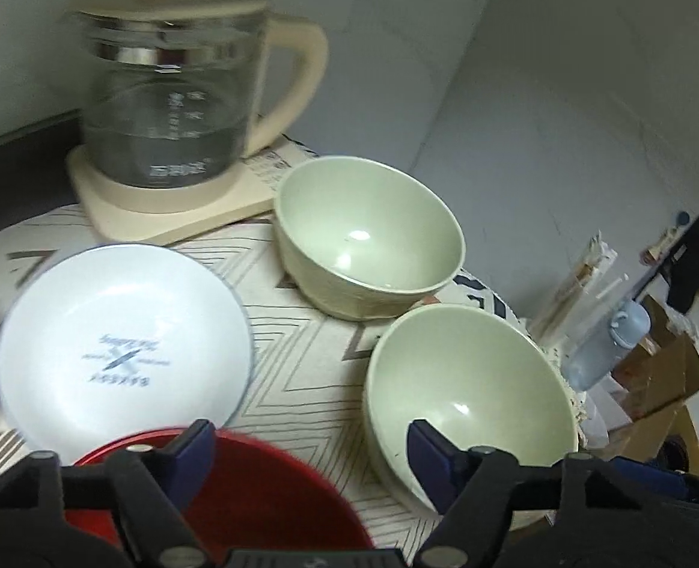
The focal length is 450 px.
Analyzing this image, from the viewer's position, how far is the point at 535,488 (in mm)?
82

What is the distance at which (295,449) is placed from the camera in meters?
0.279

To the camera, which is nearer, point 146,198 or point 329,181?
point 146,198

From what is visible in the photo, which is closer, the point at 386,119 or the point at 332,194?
the point at 332,194

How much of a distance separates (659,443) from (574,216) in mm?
493

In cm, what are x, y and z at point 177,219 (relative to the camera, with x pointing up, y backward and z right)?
(5.6, -35.3, -14.3)

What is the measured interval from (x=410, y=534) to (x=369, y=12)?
670mm

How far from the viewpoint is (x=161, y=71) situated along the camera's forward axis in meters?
0.267

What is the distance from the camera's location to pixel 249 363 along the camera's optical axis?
0.936ft

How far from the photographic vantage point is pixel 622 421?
885 mm

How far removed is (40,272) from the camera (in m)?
0.300

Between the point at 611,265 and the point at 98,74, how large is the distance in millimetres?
720

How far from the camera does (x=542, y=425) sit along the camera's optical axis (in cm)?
26.6

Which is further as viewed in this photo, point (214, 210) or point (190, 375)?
point (214, 210)

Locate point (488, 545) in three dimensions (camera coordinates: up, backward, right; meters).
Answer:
(-0.042, -0.062, 0.024)

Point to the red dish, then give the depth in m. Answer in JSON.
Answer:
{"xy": [252, 496], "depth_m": 0.202}

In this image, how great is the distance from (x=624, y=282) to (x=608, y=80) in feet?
1.216

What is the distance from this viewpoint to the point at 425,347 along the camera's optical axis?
29.7 cm

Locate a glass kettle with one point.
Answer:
(175,100)
